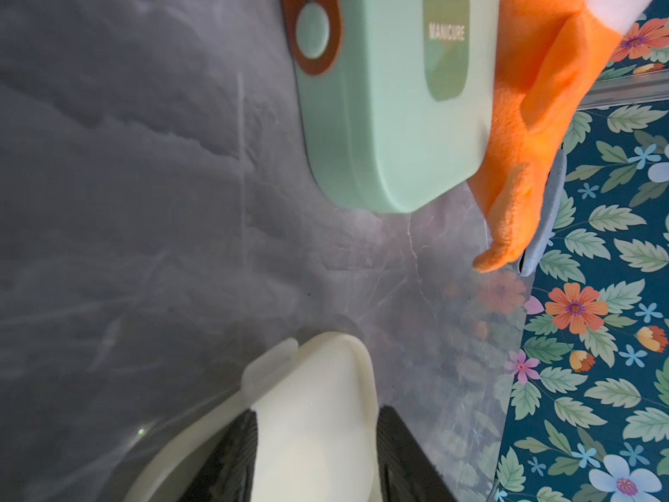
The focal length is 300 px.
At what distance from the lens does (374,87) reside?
0.268 ft

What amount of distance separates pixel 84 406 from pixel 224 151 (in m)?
0.07

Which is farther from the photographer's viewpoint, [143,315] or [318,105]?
[318,105]

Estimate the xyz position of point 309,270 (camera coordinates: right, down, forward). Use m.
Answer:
(-0.010, 0.007, 0.109)

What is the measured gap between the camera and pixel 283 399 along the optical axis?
0.11 m

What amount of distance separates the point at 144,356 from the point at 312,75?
8.6cm

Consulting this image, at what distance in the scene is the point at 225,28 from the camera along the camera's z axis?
7.5 cm

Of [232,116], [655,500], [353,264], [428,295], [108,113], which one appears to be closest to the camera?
[108,113]

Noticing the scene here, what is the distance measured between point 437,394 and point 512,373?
0.39 meters

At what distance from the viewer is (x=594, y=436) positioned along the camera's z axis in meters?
0.55

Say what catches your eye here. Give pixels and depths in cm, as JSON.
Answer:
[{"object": "mint case", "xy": [388, 125], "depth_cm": 8.7}]

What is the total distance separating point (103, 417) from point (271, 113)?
85mm

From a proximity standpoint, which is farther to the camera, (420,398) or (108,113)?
(420,398)

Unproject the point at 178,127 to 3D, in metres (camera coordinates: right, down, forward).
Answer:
(-0.037, -0.028, 0.069)

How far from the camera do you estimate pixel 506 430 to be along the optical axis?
2.038 feet

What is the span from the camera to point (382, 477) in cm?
8.9

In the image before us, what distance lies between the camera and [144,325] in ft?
0.23

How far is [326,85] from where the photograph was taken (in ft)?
0.29
